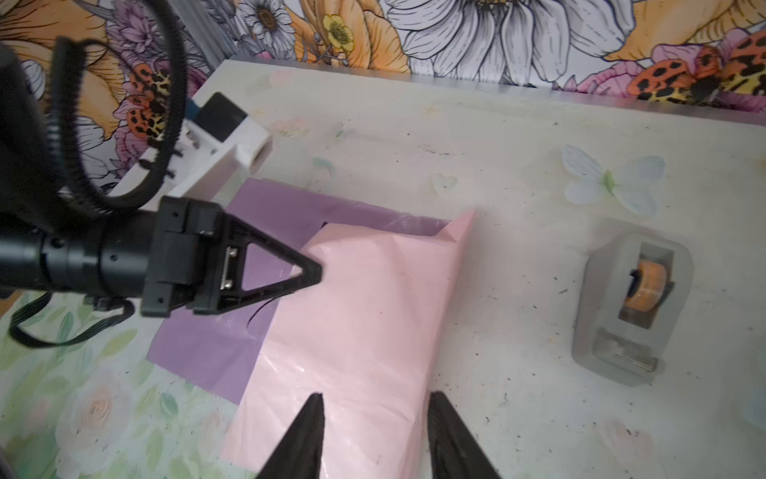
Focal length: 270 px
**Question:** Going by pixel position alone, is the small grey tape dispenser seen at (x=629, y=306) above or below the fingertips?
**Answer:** above

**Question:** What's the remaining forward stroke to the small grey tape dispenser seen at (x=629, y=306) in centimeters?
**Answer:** 12.0

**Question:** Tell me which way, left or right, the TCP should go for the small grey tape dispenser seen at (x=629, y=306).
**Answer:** right

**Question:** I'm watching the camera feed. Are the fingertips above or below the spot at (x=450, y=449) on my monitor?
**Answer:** above

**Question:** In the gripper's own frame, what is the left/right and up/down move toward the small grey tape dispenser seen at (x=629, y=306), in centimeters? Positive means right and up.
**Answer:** 21.7, -5.2

